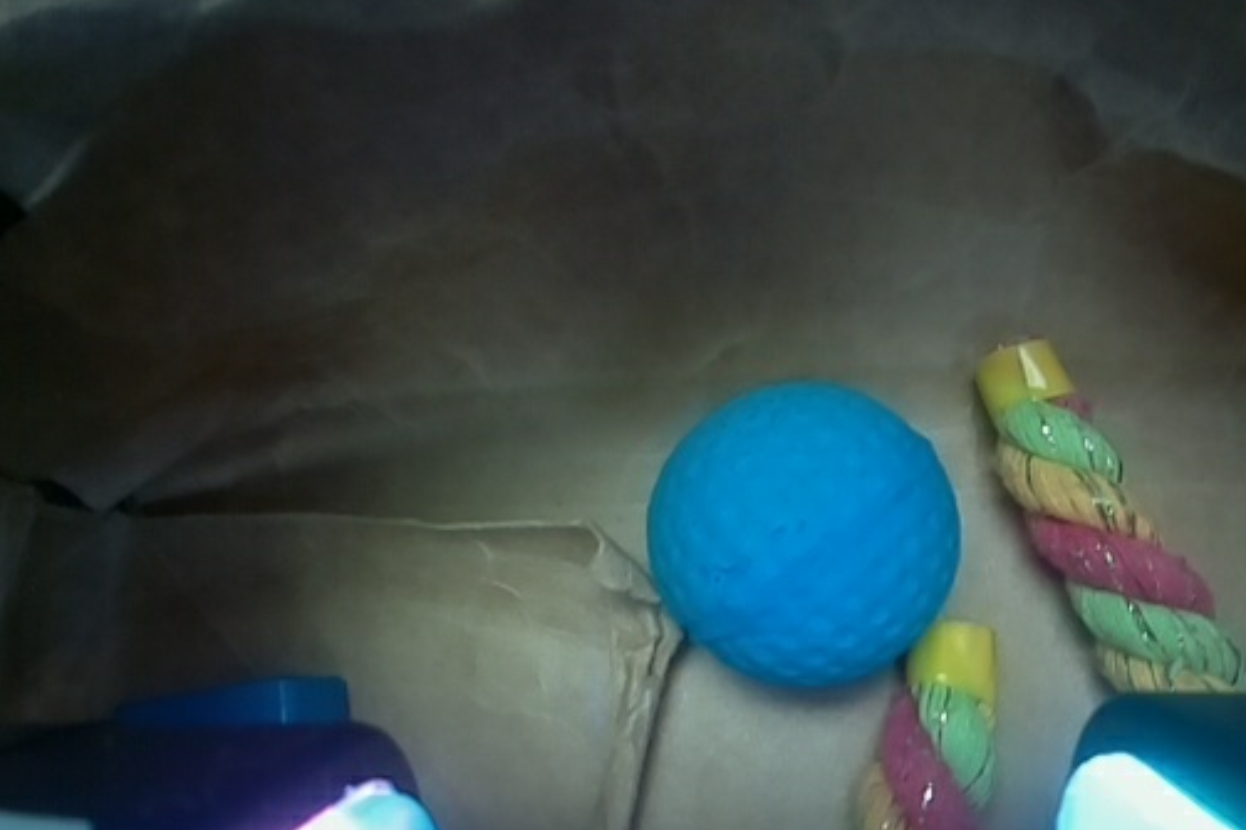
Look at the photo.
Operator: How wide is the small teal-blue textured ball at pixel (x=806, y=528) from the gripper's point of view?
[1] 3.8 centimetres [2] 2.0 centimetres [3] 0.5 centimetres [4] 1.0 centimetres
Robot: [1]
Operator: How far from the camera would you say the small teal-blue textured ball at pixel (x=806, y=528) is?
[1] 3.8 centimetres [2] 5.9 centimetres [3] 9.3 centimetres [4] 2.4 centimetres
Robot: [3]
